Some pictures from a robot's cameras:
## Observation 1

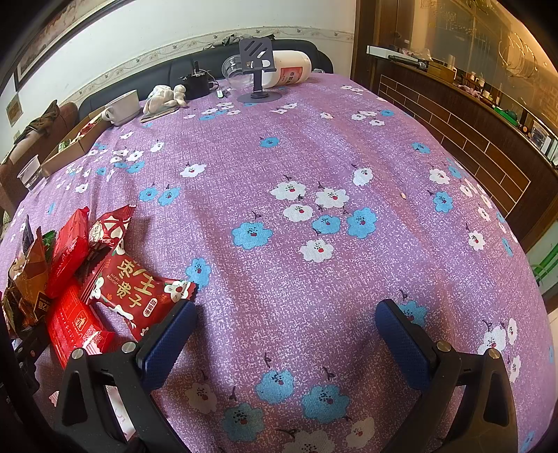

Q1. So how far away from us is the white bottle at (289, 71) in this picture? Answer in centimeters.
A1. 32.9 cm

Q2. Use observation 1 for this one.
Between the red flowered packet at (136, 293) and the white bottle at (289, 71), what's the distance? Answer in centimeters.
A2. 44.1 cm

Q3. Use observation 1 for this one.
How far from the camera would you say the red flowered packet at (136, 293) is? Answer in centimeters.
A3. 9.9 cm

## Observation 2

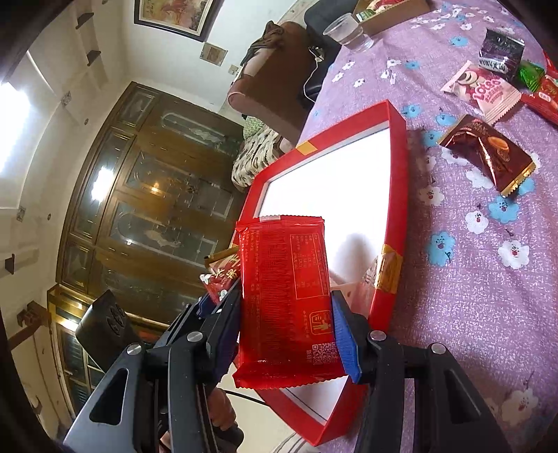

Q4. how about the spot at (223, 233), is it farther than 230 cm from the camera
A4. yes

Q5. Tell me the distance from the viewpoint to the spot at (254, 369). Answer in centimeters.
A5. 9.6 cm

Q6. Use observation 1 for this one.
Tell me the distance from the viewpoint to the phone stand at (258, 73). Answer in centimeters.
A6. 29.7 cm

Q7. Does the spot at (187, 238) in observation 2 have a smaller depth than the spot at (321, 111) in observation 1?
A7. no

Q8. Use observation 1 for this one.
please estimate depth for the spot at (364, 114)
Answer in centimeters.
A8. 25.2 cm

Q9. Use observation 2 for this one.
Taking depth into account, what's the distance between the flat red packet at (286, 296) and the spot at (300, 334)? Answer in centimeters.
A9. 2.2 cm

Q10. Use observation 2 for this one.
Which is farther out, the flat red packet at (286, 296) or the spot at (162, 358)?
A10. the flat red packet at (286, 296)

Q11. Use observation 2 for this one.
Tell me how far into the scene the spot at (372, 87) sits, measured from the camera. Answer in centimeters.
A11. 21.2 cm

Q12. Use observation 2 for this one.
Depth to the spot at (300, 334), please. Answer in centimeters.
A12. 10.4 cm

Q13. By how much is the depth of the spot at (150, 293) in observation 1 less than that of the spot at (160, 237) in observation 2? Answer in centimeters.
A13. 251.7 cm

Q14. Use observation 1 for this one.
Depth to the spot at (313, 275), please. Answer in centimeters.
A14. 12.4 cm

